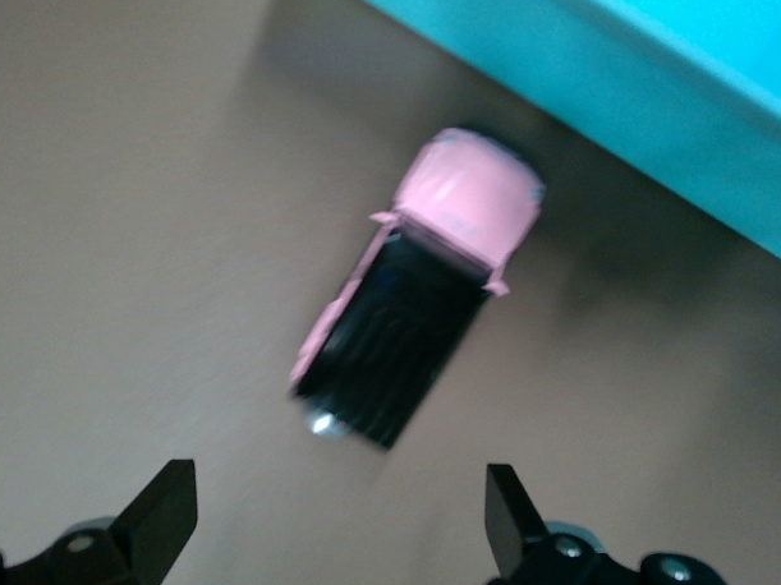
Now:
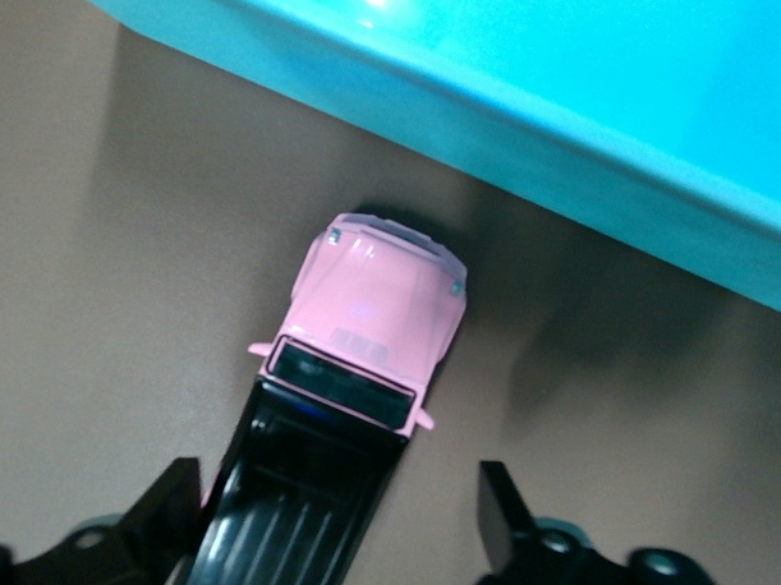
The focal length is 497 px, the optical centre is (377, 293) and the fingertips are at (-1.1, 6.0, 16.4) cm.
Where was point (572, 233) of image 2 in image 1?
[622, 171]
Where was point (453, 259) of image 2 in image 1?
[533, 173]
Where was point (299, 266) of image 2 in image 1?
[407, 167]
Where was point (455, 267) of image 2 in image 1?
[535, 179]
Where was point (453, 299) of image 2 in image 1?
[532, 203]
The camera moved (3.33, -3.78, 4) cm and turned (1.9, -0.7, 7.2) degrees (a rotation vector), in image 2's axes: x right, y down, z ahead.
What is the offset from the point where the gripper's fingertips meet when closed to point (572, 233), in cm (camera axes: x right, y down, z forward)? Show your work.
Match in image 1: (622, 171)
Lens distortion: small
Without the rotation = (622, 171) rotated by (-1.9, 0.7, -7.2) degrees = (611, 158)
Disparity in y = 158 − 233 = -75 px
Pixels from centre = 158 − 293 = -135 px
Depth = (focal length × move down − pixels from centre × move ahead) ÷ disparity = (497 × (-3.78) − (-135) × 4) ÷ (-75) = (-1878.66 − (-540)) ÷ (-75) = -1338.66 ÷ (-75) = 17.8 cm
Right of the camera = (x − centre x) × depth ÷ focal length = (572 − 377) × 17.8 ÷ 497 = 7.0 cm
Down from the camera = (y − centre y) × depth ÷ focal length = (233 − 293) × 17.8 ÷ 497 = -2.1 cm
Offset = (right, down, depth) − fingertips = (7.0, -2.1, 17.8) − (-1.1, 6.0, 16.4) = (8.1, -8.1, 1.4) cm
Would closing now pinch that exact spot? no
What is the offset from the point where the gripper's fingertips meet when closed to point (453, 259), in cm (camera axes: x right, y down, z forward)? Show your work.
Match in image 1: (533, 173)
Lens distortion: small
Without the rotation = (533, 173) rotated by (-1.9, 0.7, -7.2) degrees = (523, 171)
Disparity in y = 171 − 259 = -88 px
Pixels from centre = 171 − 293 = -122 px
Depth = (focal length × move down − pixels from centre × move ahead) ÷ disparity = (497 × (-3.78) − (-122) × 4) ÷ (-88) = (-1878.66 − (-488)) ÷ (-88) = -1390.66 ÷ (-88) = 15.8 cm
Right of the camera = (x − centre x) × depth ÷ focal length = (453 − 377) × 15.8 ÷ 497 = 2.4 cm
Down from the camera = (y − centre y) × depth ÷ focal length = (259 − 293) × 15.8 ÷ 497 = -1.1 cm
Offset = (right, down, depth) − fingertips = (2.4, -1.1, 15.8) − (-1.1, 6.0, 16.4) = (3.5, -7.1, -0.6) cm
Would closing now pinch that exact spot? no
